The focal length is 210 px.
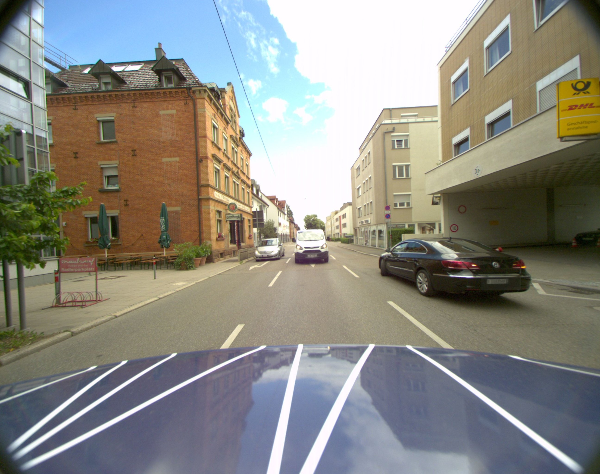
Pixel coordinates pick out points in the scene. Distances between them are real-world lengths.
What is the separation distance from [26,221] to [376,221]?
73.4 ft

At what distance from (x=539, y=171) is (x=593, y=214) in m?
10.8

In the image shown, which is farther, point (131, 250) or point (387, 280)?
point (131, 250)

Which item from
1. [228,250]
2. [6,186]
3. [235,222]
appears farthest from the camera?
[235,222]

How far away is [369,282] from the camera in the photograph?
24.5 ft

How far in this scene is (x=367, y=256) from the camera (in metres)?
17.0

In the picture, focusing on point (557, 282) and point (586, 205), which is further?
point (586, 205)

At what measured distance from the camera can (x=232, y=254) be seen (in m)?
17.6

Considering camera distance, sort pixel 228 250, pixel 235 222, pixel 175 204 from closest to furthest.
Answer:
pixel 175 204
pixel 228 250
pixel 235 222

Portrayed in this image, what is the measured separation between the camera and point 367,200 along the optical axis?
82.4 ft

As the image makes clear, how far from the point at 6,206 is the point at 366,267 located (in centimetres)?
1126

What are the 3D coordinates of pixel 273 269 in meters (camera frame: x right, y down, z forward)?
(-1.45, 1.61, 11.22)

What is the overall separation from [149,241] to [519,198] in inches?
995

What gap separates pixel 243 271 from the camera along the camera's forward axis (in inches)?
437

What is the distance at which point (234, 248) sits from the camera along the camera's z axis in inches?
709

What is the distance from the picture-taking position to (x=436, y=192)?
14.0 metres

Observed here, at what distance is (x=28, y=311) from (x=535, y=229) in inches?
986

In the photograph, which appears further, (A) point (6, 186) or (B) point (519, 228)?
(B) point (519, 228)

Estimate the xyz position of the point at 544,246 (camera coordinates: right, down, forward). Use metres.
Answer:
(15.69, 0.46, 13.57)

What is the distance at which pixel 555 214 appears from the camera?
569 inches

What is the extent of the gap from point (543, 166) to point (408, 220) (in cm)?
1098

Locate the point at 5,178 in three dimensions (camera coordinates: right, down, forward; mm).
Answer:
(-5213, -1074, 3714)

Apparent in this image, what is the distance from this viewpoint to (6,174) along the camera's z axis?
131 inches
